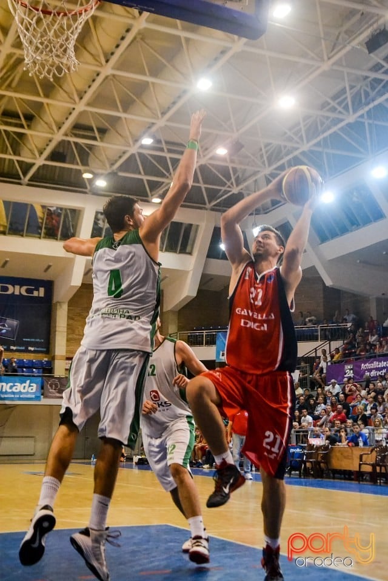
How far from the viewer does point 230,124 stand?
73.8 feet

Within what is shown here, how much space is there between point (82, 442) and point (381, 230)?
1615cm

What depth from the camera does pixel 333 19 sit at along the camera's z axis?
1695cm

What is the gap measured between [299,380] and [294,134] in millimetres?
9475

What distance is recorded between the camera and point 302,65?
18484mm

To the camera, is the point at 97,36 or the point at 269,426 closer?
the point at 269,426

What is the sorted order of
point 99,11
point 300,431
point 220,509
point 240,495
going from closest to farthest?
point 220,509, point 240,495, point 99,11, point 300,431

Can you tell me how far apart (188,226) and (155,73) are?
1002 centimetres

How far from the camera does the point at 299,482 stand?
14.5 metres

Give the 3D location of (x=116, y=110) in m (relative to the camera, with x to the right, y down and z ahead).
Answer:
(-2.79, -6.51, 22.77)

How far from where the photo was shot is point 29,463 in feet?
82.6

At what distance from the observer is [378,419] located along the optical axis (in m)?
15.7

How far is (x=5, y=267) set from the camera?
28.3 meters

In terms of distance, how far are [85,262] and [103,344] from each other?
24010 mm

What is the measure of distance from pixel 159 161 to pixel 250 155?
5.39 metres

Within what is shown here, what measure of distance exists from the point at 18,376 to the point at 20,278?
5493 millimetres

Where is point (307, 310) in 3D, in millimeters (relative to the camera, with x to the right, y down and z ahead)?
(5491, 952, 30453)

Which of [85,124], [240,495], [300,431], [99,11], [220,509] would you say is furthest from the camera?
[85,124]

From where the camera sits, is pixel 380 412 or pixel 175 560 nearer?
pixel 175 560

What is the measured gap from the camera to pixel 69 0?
51.5 ft

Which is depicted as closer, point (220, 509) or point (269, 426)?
point (269, 426)

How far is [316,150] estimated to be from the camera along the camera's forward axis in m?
23.9

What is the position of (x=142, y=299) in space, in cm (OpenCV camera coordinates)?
(-34, 6, 420)
